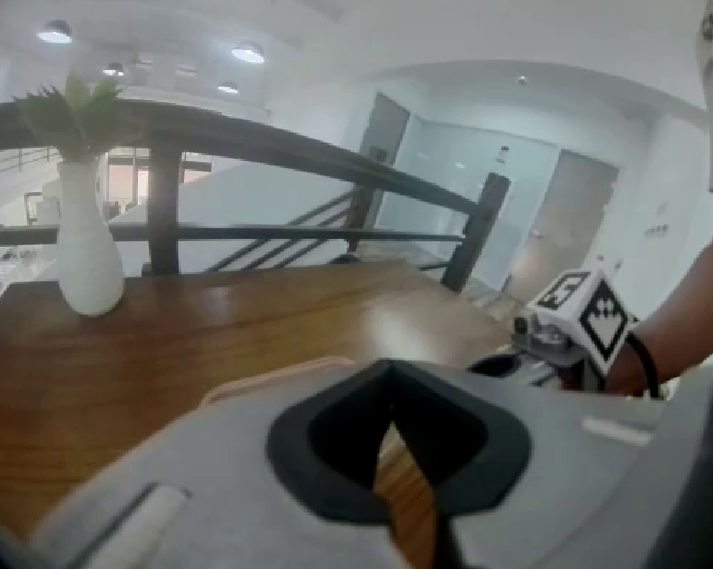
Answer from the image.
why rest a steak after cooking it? Resting lets the juices settle back into the meat so fewer run out when you cut it.
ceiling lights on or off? The ceiling lights are on.
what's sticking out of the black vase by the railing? Vase is white; it's a green plant.
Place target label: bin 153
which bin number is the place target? The place target is bin 153.
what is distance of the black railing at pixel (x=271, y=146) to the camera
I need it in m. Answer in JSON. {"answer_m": 0.39}
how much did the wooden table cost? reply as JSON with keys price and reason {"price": null, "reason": "can't tell the cost from a photo"}
